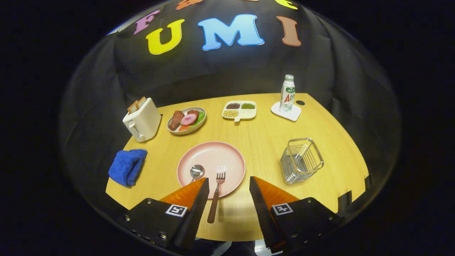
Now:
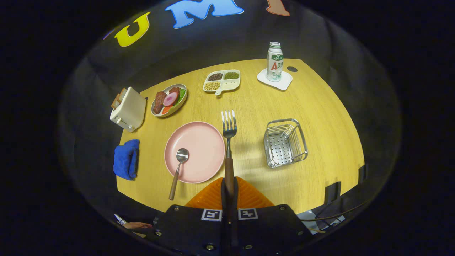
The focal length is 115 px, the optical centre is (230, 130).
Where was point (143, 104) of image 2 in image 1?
[158, 119]
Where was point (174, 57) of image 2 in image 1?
[196, 81]
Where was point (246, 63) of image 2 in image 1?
[260, 97]
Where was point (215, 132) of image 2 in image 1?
[234, 152]
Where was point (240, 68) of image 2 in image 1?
[256, 100]
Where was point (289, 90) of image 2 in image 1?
[299, 121]
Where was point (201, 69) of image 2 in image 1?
[220, 97]
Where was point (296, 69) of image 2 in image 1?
[304, 103]
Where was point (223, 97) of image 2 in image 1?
[240, 125]
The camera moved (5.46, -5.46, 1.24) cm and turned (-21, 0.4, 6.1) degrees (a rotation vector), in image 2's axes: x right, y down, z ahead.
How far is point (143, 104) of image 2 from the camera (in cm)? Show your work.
Same point in image 1: (158, 119)
Lens distortion: too large to triangulate
Depth by eye ≈ 42.2 cm
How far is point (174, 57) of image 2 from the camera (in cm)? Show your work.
Same point in image 1: (196, 81)
Lens distortion: too large to triangulate
Depth by eye ≈ 42.9 cm
